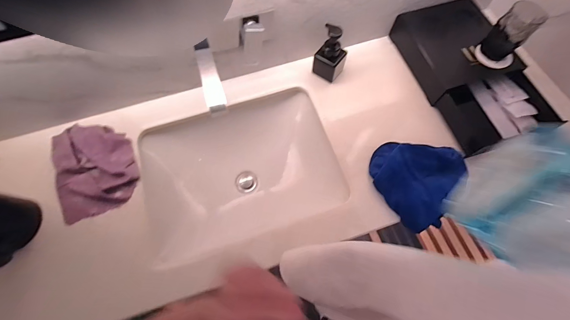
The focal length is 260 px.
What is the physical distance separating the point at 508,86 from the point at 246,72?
2.230ft

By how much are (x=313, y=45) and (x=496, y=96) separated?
0.484 m

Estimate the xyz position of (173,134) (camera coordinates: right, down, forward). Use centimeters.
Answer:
(-31.6, -7.2, 73.1)

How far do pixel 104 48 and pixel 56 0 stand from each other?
0.169 meters

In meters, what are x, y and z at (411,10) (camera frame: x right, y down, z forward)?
(0.351, -0.415, 0.714)

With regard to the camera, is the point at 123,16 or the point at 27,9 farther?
the point at 123,16

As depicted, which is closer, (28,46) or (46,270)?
(28,46)

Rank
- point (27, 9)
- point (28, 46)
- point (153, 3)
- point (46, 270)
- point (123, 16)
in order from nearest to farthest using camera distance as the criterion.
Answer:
point (27, 9) → point (28, 46) → point (46, 270) → point (123, 16) → point (153, 3)

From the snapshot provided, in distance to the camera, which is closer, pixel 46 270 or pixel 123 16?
pixel 46 270

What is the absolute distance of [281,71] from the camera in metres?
0.727

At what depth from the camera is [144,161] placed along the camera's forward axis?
66.0cm

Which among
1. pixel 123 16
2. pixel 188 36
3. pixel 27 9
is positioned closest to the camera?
pixel 27 9

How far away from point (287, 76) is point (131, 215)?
0.548m

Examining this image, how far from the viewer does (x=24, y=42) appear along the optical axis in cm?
47.8

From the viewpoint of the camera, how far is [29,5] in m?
0.401

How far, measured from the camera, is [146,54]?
31.30 inches

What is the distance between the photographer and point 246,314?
0.602ft

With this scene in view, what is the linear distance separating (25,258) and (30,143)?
1.072ft

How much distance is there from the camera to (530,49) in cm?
71.6

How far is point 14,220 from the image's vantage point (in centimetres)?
53.8

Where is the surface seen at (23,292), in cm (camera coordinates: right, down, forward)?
(-59.5, 30.3, 58.8)

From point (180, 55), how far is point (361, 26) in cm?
61.7

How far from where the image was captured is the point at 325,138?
0.667 metres
